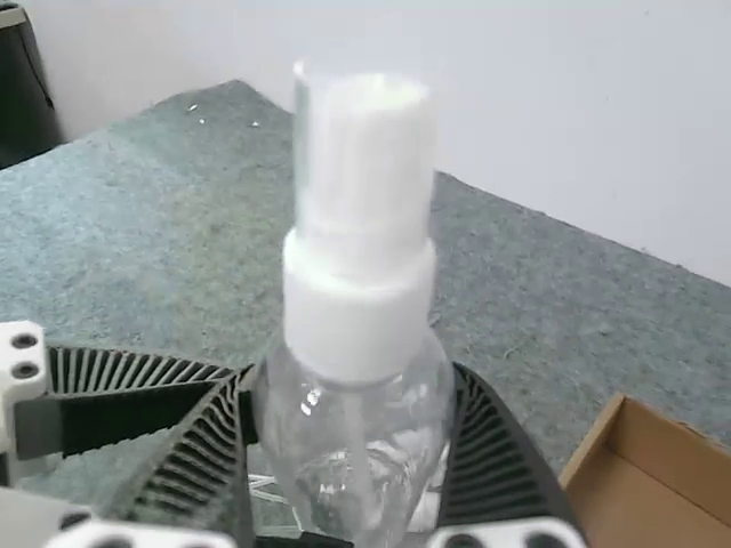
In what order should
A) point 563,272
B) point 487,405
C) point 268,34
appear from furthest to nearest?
point 268,34
point 563,272
point 487,405

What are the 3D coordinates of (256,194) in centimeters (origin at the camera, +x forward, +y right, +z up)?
(47.1, -10.9, 7.4)

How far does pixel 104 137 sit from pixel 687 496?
1.925ft

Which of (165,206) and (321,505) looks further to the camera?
(165,206)

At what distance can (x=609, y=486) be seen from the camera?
292mm

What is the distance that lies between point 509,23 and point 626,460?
0.329 m

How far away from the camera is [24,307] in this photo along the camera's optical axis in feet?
1.250

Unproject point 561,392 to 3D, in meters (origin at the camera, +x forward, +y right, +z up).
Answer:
(0.336, 0.121, -0.076)

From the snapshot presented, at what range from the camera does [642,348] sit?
363 millimetres

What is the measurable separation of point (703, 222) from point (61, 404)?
0.439m

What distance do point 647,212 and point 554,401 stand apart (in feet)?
0.650

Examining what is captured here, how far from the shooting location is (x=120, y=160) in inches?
20.08

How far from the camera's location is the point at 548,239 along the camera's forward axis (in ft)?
1.445

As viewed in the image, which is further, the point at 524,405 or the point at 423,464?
the point at 524,405

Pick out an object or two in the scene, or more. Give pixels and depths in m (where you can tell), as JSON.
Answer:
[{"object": "clear bottle", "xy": [348, 438]}, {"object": "box", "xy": [651, 468], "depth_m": 0.293}]

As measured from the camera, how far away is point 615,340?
1.204 feet

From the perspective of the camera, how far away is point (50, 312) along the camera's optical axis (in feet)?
1.239

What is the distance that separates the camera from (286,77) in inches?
23.58
